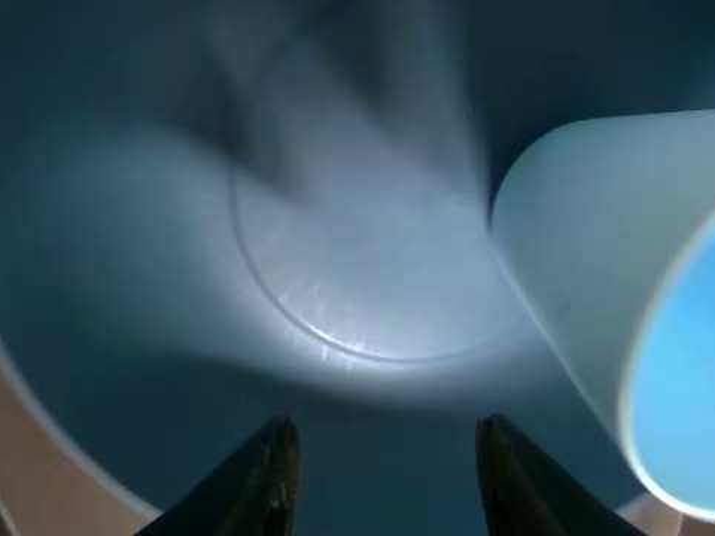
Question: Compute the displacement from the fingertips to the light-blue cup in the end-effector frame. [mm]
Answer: 43 millimetres right, 49 millimetres up, 6 millimetres back

